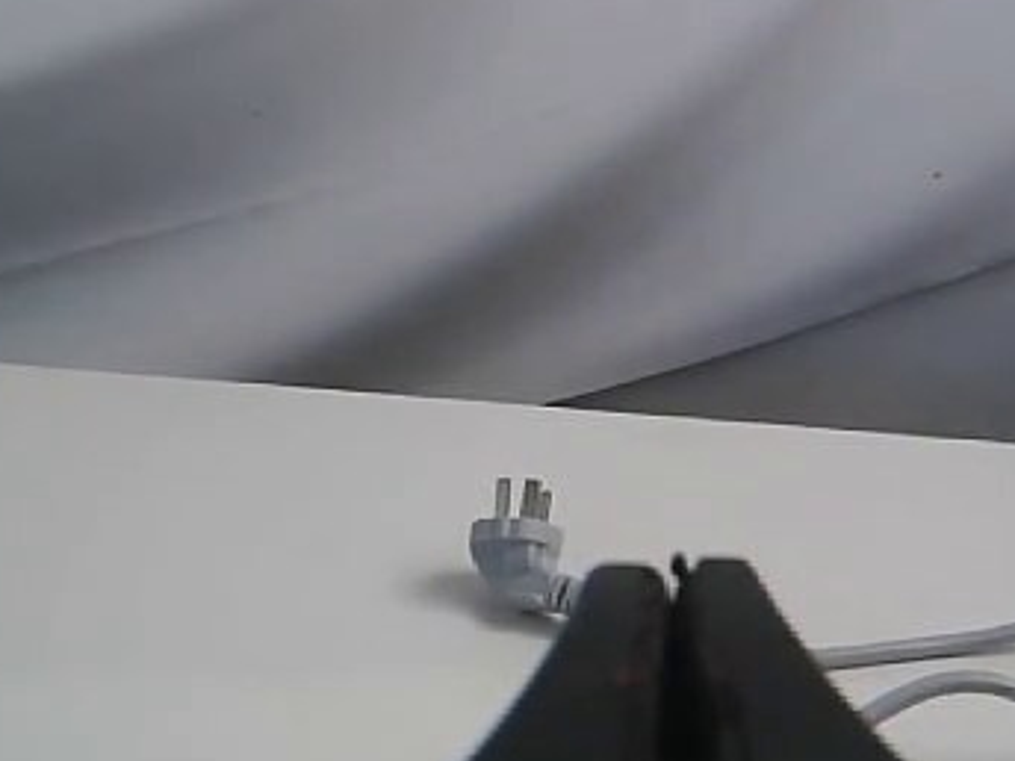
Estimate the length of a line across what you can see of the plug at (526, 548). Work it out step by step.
Actual span: about 3.3 cm
Opposite edges: (477, 564), (561, 538)
Span in the image = sqrt((561 - 477)^2 + (564 - 538)^2) = 88 px
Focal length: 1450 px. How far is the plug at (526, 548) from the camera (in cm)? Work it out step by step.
Distance from the camera = focal length * actual span / span in the image = 1450 * 3.3 / 88 = 54.4 cm
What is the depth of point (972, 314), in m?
0.966
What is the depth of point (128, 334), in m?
0.913
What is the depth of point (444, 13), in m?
0.861
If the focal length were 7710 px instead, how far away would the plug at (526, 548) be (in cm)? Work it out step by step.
Distance from the camera = focal length * actual span / span in the image = 7710 * 3.3 / 88 = 289.1 cm
